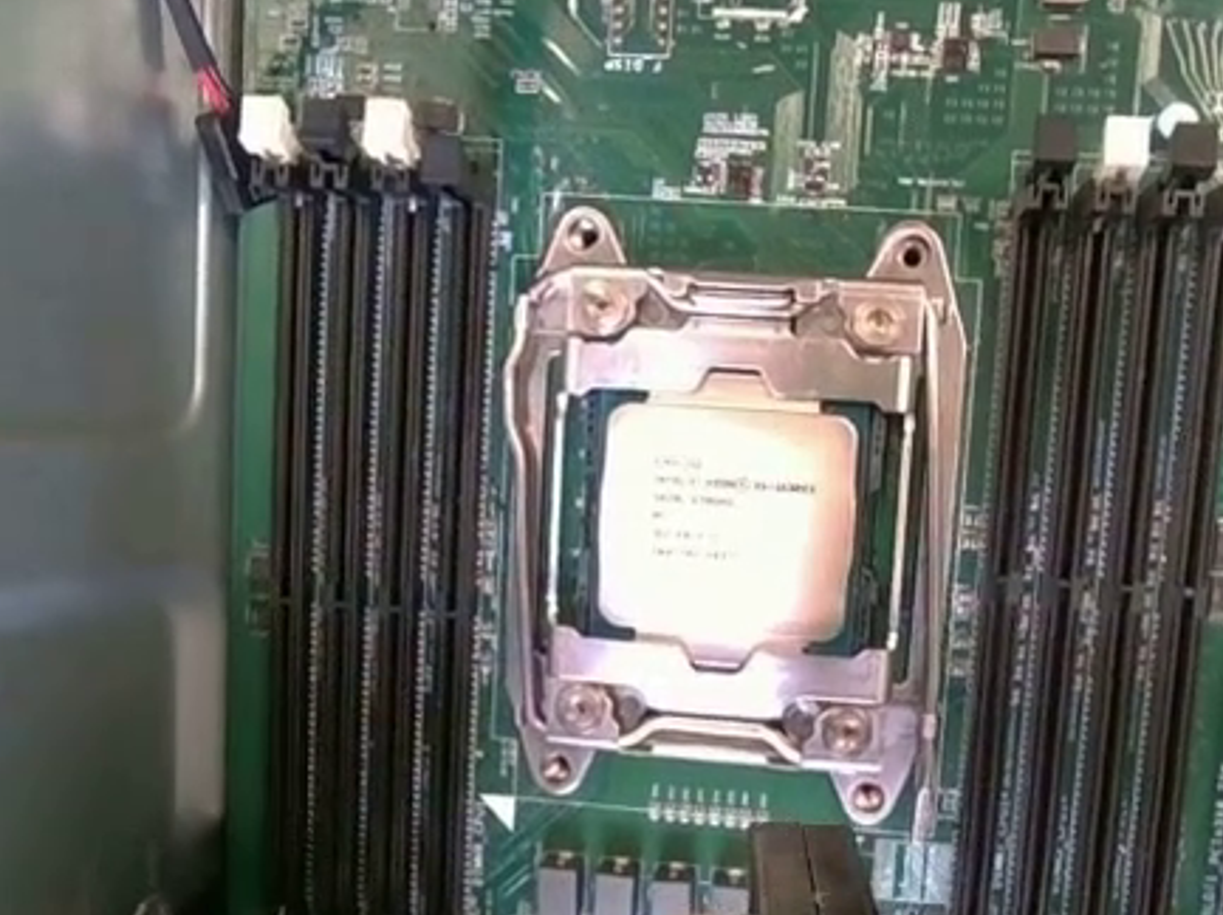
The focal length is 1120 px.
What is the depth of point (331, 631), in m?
0.20
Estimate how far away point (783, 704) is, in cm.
19.2
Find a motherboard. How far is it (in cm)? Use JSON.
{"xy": [1167, 35], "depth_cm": 18.1}
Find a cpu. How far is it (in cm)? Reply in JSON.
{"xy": [724, 515], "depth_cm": 18.8}
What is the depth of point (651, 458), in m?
0.19
